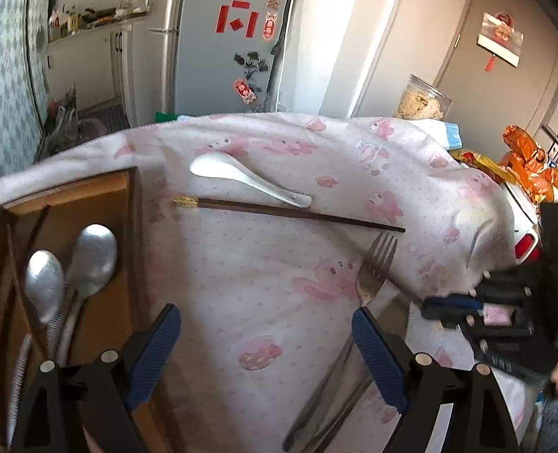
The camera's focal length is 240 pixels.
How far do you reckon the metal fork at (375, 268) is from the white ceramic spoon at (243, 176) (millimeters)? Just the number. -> 154
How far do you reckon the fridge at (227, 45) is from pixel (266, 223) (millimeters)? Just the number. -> 704
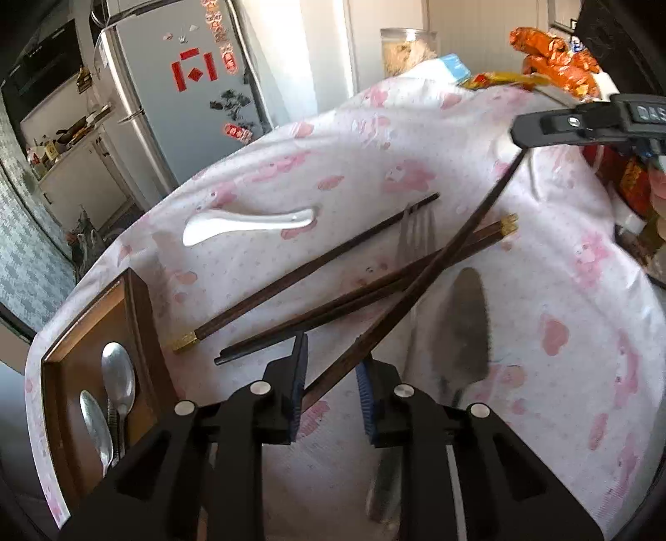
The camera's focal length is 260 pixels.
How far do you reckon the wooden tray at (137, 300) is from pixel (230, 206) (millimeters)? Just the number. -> 131
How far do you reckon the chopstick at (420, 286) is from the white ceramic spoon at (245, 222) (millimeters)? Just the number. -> 155
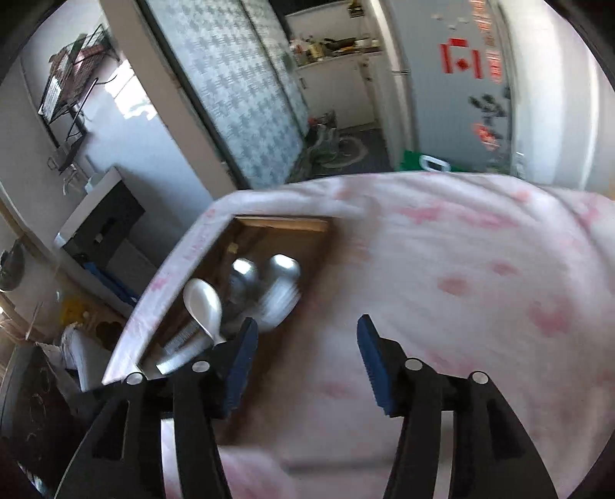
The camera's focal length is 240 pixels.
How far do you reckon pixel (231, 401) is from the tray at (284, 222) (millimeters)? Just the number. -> 266
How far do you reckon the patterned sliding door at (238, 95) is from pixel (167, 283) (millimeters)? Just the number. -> 992
